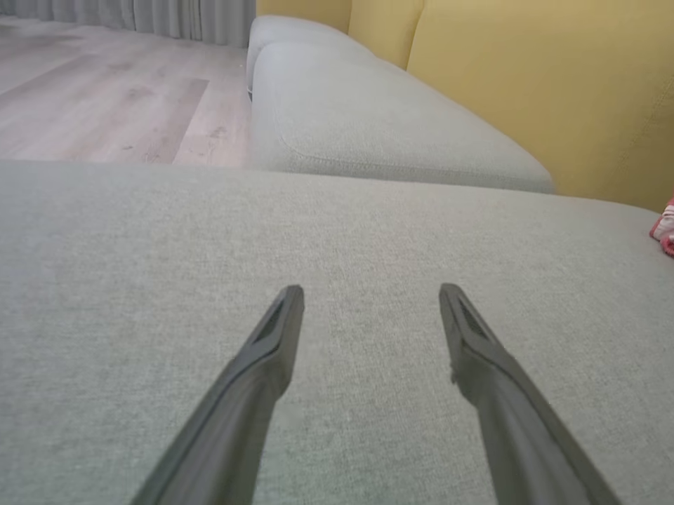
Using depth, how far is the surface at [673, 341] from the surface at [189, 258]? Give it in inches. Tell me briefly. The Euclidean distance from the surface at [673, 341] to the surface at [189, 258] measures 12.9in.
Range to the surface at [109, 30]? Give it in inches. Tell me briefly. From the viewpoint of this photo, the surface at [109, 30] is 109.5in away.
i need the depth for the surface at [642, 337]
Give it in inches. Tell me briefly. From the lens, the surface at [642, 337] is about 8.2in away.
need distance the surface at [509, 394] to the surface at [242, 43]
Give it in inches. Tell me briefly. Measured in 3D, the distance from the surface at [509, 394] to the surface at [242, 43] is 144.5in.
Along the viewing direction, how far away is the surface at [189, 258]? Give it in inches. Tell me briefly. From the viewpoint of this photo, the surface at [189, 258] is 8.4in away.
